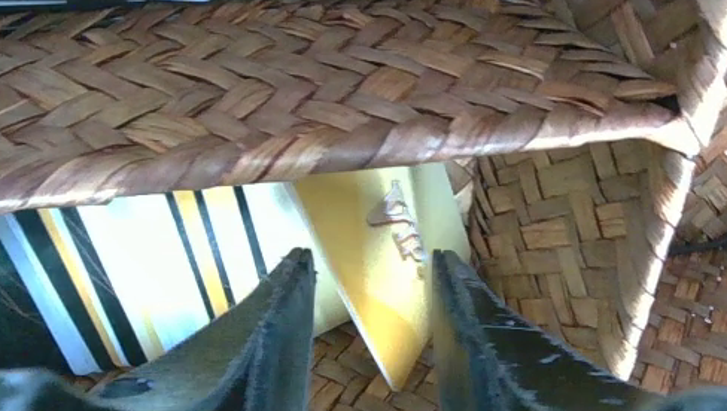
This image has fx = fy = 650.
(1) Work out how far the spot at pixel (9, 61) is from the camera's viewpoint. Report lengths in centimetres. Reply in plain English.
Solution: Approximately 12.1 cm.
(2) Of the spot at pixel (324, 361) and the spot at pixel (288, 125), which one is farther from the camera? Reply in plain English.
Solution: The spot at pixel (324, 361), I'd say.
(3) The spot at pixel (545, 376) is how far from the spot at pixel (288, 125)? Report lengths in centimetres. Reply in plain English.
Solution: 5.1 cm or so.
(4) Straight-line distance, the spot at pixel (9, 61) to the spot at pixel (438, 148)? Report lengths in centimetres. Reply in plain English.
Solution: 8.4 cm or so.
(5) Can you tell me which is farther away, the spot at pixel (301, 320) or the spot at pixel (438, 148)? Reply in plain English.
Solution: Looks like the spot at pixel (301, 320).
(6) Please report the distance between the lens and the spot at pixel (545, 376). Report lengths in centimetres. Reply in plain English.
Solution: The camera is 7.9 cm from the spot at pixel (545, 376).
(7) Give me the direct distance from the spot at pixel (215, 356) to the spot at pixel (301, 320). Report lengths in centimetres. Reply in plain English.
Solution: Estimated: 4.5 cm.
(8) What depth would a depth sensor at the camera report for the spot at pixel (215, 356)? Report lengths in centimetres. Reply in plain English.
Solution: Around 8.7 cm.
